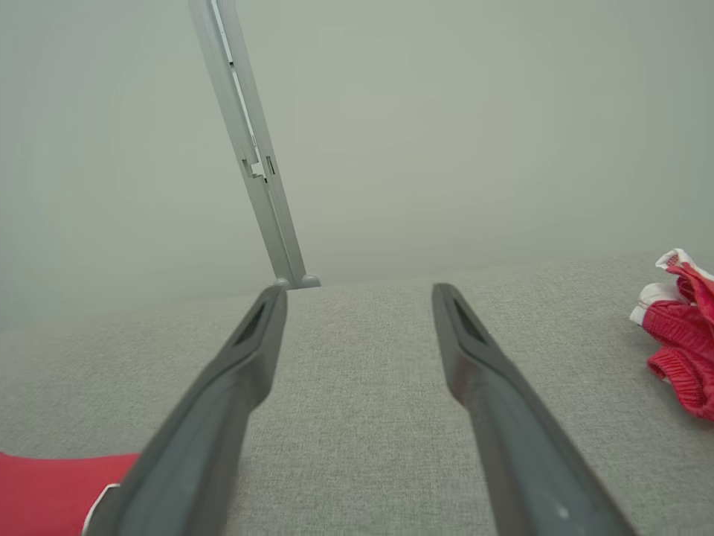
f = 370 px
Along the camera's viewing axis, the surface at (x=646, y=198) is 66.2 centimeters out.
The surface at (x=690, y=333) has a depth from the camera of 25.6 centimeters.
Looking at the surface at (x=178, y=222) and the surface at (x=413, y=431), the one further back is the surface at (x=178, y=222).
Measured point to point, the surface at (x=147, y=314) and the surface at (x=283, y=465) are 35.8 centimeters apart.
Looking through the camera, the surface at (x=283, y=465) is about 24.9 centimeters away.
